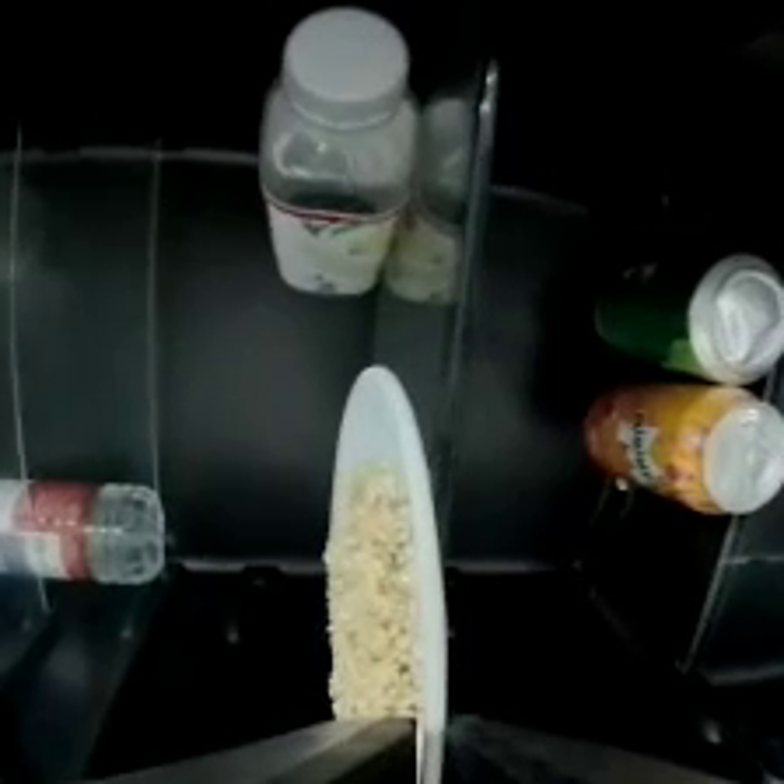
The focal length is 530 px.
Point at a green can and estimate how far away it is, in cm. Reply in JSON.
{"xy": [701, 316], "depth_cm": 25.3}
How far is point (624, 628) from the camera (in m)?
0.357
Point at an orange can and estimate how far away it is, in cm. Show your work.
Pixel: (687, 446)
Opposite edges: (682, 507), (692, 384)
Apparent size = √((692 − 682)² + (507 − 384)²) = 123 px
Actual size ≈ 6.8 cm
Distance from the camera = focal length × actual size / apparent size = 530 × 6.8 / 123 = 29.3 cm
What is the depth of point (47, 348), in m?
0.311
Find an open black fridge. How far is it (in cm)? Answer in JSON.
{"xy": [117, 295], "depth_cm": 31.3}
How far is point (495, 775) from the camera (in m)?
0.087
